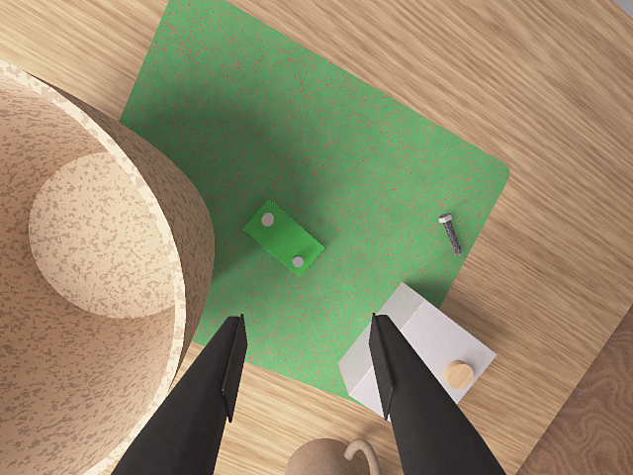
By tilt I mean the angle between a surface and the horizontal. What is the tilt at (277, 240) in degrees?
Roughly 0°
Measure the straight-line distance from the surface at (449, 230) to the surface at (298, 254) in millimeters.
Roughly 160 millimetres
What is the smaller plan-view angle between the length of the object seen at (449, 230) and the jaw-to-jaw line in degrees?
Roughly 65°
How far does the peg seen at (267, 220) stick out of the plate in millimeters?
Roughly 20 millimetres
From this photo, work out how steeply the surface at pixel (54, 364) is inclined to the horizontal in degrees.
Roughly 81°
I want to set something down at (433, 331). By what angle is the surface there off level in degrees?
Roughly 0°
